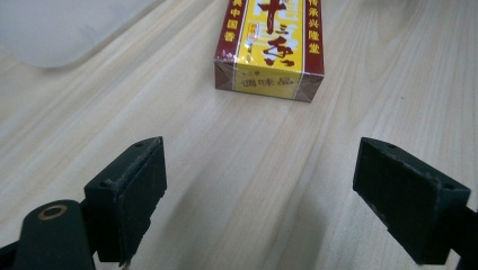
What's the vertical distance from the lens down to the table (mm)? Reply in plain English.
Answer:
The camera is 118 millimeters above the table.
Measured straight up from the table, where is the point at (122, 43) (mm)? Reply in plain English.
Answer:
The point at (122, 43) is 0 millimeters above the table.
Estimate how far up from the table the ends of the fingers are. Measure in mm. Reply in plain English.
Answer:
The fingertips are 15 millimeters off the table.
